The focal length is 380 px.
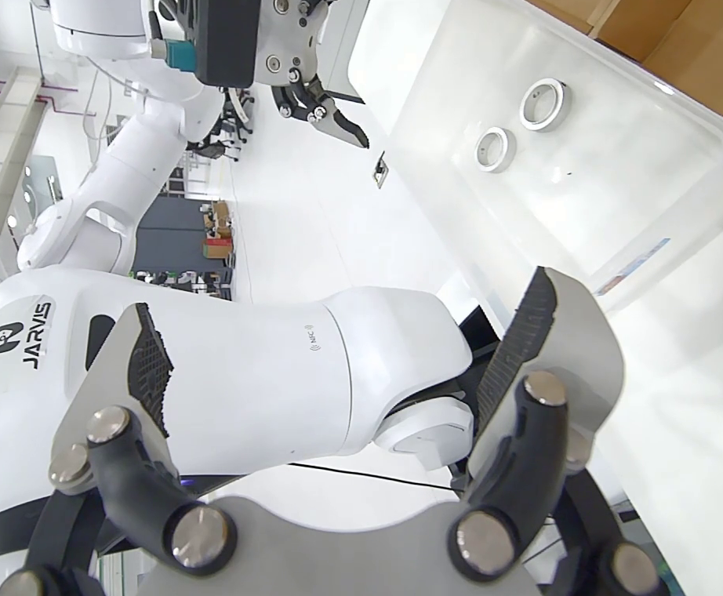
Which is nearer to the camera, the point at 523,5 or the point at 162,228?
the point at 523,5

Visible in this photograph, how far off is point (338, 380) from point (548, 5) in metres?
0.465

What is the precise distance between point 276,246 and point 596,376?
338.2cm

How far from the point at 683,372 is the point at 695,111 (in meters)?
0.194

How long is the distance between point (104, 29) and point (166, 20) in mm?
62

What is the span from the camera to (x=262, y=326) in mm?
463

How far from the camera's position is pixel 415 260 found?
1674 millimetres

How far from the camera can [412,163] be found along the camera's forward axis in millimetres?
457

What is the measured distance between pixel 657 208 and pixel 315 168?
258.8cm

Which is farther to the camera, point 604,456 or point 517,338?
point 604,456

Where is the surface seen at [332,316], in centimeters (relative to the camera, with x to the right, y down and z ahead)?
(-4.6, 2.6, 51.7)

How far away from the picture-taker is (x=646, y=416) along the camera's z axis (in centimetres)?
31.3

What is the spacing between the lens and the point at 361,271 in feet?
7.010

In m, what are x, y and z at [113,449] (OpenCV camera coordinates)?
(-0.049, 0.030, 0.071)

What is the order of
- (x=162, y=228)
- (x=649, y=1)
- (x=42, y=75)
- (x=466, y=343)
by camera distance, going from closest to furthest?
(x=649, y=1) → (x=466, y=343) → (x=162, y=228) → (x=42, y=75)

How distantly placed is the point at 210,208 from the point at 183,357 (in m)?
4.284

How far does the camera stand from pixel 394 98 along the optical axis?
0.623m

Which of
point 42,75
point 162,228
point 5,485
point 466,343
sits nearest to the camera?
point 5,485

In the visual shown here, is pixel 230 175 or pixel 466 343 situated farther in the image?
pixel 230 175

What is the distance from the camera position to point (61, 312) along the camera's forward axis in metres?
0.340

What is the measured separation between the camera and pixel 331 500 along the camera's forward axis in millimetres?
2181

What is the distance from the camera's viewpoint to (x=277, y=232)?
330.6 cm

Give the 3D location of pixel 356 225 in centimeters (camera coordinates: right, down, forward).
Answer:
(-5.8, -41.7, 215.9)
